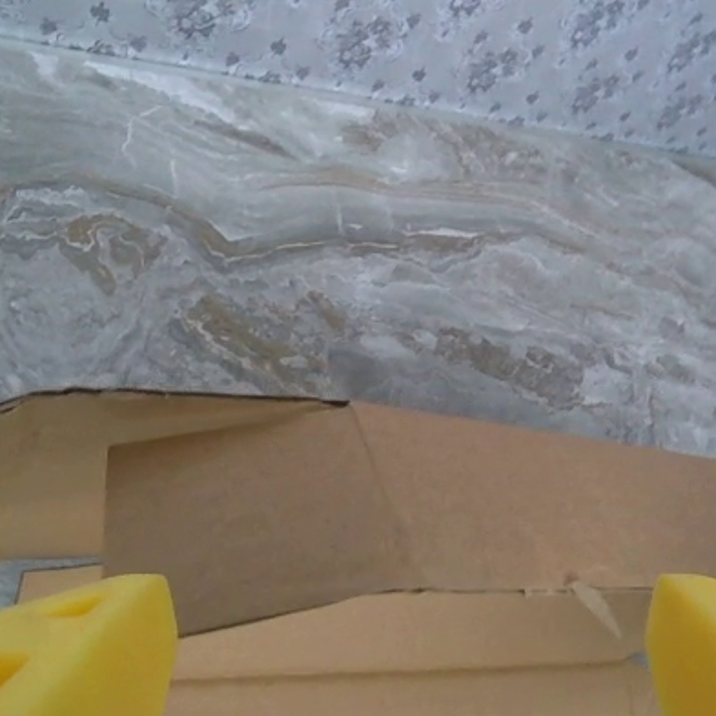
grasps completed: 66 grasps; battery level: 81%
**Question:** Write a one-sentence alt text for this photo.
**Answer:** A wrist-camera view of yellow gripper fingers over flat brown material, with a grey marbled surface and floral-patterned covering beyond.

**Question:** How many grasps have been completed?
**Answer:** 66 grasps have been completed.

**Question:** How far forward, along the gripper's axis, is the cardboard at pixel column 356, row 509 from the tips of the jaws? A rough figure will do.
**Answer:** 4 cm

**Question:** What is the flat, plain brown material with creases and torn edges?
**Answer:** Cardboard

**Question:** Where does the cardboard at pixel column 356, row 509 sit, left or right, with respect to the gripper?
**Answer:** Left

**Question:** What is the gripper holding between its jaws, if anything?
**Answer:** Nothing

